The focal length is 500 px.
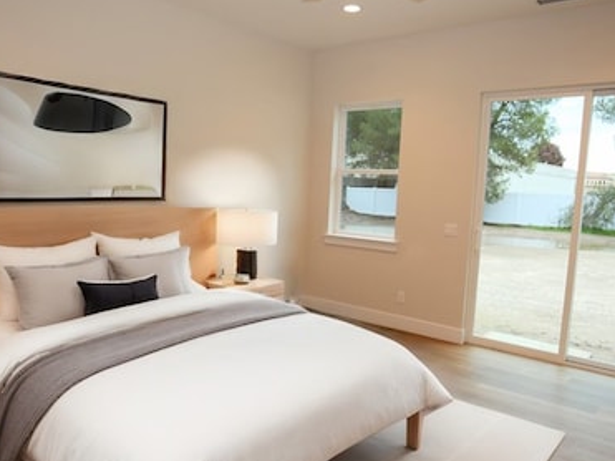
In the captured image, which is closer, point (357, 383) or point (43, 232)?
point (357, 383)

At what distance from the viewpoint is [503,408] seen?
3.29 m

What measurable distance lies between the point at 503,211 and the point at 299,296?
2.38m

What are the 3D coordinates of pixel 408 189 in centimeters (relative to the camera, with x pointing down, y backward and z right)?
(-39, -489, 97)

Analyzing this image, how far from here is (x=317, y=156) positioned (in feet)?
18.1

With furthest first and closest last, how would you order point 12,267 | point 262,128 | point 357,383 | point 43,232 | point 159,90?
point 262,128, point 159,90, point 43,232, point 12,267, point 357,383

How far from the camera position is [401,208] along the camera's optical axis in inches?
194

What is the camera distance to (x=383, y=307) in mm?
5118

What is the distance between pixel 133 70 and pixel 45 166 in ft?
3.35

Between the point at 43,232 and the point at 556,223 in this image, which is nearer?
the point at 43,232

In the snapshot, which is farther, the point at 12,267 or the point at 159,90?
the point at 159,90

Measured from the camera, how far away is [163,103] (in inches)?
160

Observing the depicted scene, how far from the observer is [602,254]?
13.2 feet

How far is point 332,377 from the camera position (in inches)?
88.0

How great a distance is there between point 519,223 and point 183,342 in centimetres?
319

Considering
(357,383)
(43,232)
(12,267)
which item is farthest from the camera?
(43,232)

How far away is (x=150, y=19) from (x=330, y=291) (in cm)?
316

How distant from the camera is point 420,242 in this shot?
4832 mm

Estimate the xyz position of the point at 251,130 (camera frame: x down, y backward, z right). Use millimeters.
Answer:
(-960, -4872, -546)

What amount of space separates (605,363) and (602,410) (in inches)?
33.4

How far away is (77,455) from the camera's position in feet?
5.65

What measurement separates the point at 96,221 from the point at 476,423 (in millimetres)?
2904

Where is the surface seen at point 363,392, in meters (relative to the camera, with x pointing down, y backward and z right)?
(0.74, -2.28, 0.25)
